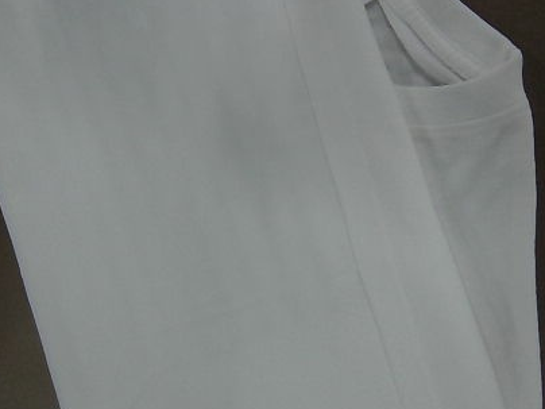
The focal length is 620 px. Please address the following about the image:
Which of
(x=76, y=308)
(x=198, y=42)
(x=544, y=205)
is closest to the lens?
(x=544, y=205)

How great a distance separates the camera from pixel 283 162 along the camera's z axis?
0.345 m

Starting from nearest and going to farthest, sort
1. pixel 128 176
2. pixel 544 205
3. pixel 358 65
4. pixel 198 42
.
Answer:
pixel 544 205
pixel 358 65
pixel 198 42
pixel 128 176

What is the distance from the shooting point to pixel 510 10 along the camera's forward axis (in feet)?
0.990

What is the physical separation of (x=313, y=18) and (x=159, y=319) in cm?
20.5

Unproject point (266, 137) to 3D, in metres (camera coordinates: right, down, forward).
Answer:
(-0.003, -0.038, 0.348)

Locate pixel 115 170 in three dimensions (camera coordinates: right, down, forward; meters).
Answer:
(-0.100, -0.021, 0.402)

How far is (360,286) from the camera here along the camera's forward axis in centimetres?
32.9

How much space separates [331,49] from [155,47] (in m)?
0.113

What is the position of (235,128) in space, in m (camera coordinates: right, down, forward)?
(-0.021, -0.043, 0.357)

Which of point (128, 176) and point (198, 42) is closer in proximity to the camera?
point (198, 42)

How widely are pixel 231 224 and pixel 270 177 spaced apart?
0.127 feet

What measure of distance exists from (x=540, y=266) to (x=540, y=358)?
46 millimetres

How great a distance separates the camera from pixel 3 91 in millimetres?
436

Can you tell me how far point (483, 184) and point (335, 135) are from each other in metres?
0.080

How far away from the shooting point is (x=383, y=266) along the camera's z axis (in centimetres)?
32.3

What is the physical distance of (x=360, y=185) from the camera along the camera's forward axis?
1.071 feet

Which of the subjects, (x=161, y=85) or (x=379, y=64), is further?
(x=161, y=85)

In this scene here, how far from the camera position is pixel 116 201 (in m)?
0.404

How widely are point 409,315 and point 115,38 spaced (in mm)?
243

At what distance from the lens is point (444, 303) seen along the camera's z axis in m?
0.313

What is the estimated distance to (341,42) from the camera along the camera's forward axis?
32.7 cm

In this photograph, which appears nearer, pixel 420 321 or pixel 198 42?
pixel 420 321
